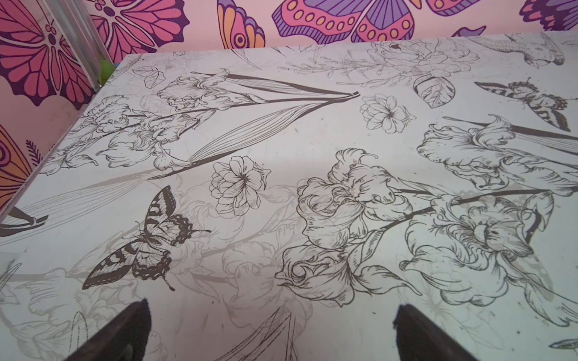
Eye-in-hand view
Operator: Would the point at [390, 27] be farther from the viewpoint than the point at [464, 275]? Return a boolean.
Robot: True
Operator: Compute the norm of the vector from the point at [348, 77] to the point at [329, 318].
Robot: 27.0 centimeters
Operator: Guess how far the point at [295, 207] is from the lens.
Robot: 20.9 centimeters
